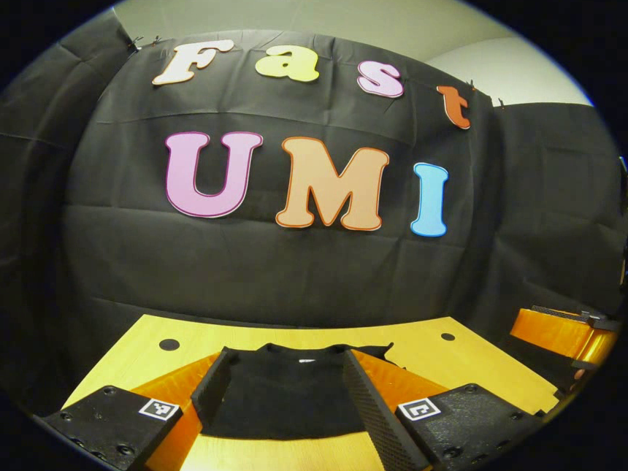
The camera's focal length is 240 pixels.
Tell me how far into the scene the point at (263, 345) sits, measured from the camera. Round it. It's about 47 centimetres away.
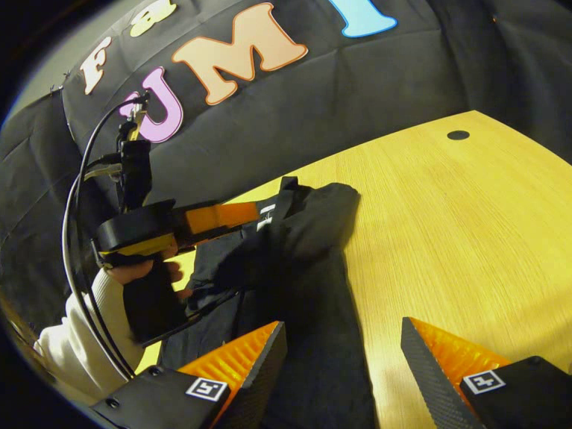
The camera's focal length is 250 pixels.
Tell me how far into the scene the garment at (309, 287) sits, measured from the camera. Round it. It's about 30 centimetres away.
